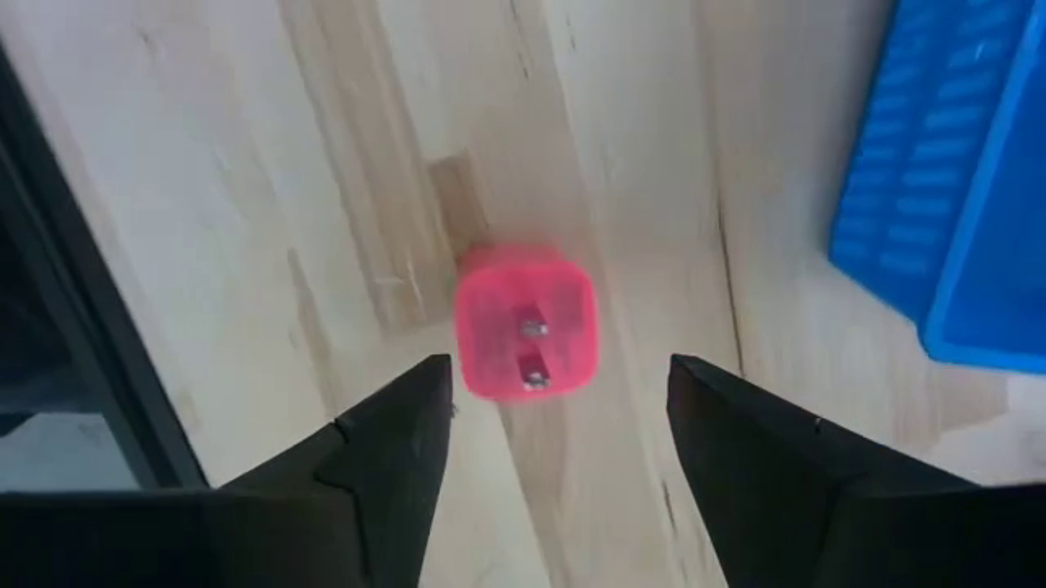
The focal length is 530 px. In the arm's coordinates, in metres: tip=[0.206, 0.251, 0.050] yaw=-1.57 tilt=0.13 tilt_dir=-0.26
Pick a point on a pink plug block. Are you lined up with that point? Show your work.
Pink plug block: pixel (525, 304)
Where the gripper would land: (558, 334)
Error right in the picture ~ -0.008 m
Error up in the picture ~ 0.008 m
Picture right, in the arm's axes = (cos(yaw), sin(yaw)) = (cos(-1.57), sin(-1.57)) = (0.001, -1.000)
Picture up, in the arm's axes = (-sin(yaw), cos(yaw)) = (1.000, 0.001)
Move = error right * picture right + error up * picture up = -0.008 * (0.001, -1.000) + 0.008 * (1.000, 0.001) = (0.008, 0.008) m
Target = tip + move = (0.206, 0.251) + (0.008, 0.008) = (0.214, 0.259) m
Distance to move = sqrt(0.008**2 + 0.008**2) = 0.011 m
Lined up (within 0.02 m)? 0.011 < 0.02, so yes
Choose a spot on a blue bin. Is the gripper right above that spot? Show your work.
Blue bin: pixel (938, 231)
Where the gripper would land: (558, 334)
Error right in the picture ~ 0.086 m
Error up in the picture ~ 0.028 m
Picture right, in the arm's axes = (cos(yaw), sin(yaw)) = (cos(-1.57), sin(-1.57)) = (0.001, -1.000)
Picture up, in the arm's axes = (-sin(yaw), cos(yaw)) = (1.000, 0.001)
Move = error right * picture right + error up * picture up = 0.086 * (0.001, -1.000) + 0.028 * (1.000, 0.001) = (0.028, -0.086) m
Target = tip + move = (0.206, 0.251) + (0.028, -0.086) = (0.234, 0.165) m
Distance to move = sqrt(0.028**2 + (-0.086)**2) = 0.090 m
Lined up (within 0.02 m)? 0.090 >= 0.02, so no
